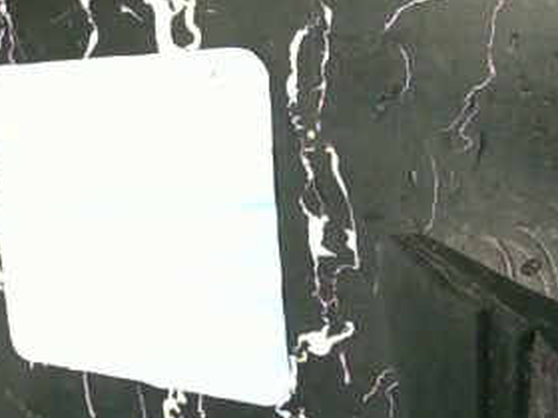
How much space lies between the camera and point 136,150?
1.001 ft

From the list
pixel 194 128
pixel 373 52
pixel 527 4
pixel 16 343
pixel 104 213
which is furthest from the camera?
pixel 16 343

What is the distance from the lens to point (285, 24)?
0.882 feet

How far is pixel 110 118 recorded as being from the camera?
1.007 feet

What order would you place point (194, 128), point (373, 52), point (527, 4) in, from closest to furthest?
point (527, 4)
point (373, 52)
point (194, 128)

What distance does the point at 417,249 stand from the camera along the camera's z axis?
0.441 ft

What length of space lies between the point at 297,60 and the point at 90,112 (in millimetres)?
93

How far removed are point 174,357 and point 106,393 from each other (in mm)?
43

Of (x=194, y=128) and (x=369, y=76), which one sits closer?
(x=369, y=76)

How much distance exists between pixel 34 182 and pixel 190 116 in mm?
85

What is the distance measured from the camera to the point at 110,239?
1.049 ft

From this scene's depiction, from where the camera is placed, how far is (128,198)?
1.021 ft

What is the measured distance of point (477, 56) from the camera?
9.70 inches

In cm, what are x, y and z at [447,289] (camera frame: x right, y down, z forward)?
(2.4, 1.1, 11.8)

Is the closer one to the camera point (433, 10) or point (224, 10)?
point (433, 10)

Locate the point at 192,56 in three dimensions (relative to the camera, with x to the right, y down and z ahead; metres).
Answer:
(-0.032, -0.057, 0.286)

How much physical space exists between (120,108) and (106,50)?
24mm

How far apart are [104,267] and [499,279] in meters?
0.231

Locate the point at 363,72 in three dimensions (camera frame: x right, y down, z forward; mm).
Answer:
(27, -45, 262)

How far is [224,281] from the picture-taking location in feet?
0.989

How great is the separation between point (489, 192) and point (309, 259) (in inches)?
2.63

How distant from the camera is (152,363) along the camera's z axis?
12.76 inches

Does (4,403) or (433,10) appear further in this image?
(4,403)
